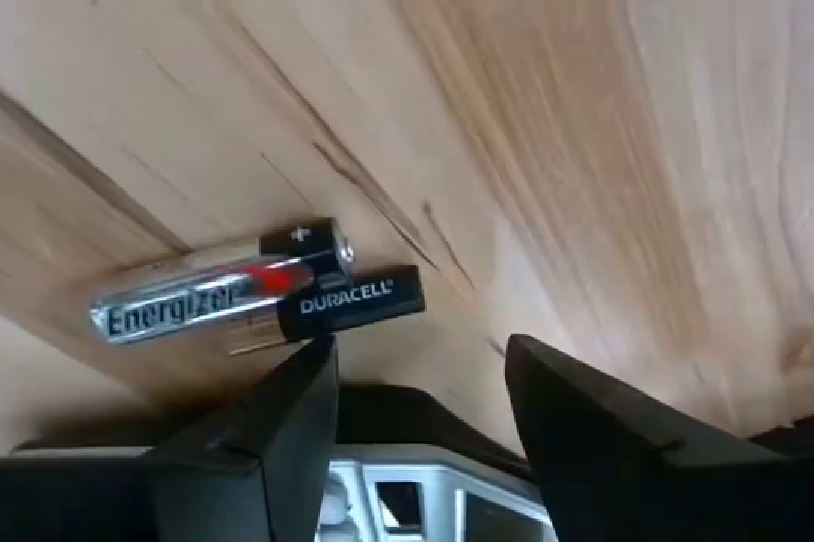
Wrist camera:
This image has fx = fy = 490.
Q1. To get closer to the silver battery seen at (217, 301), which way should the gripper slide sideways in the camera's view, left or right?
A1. Left

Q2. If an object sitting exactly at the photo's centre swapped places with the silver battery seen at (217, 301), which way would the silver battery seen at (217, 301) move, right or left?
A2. Right

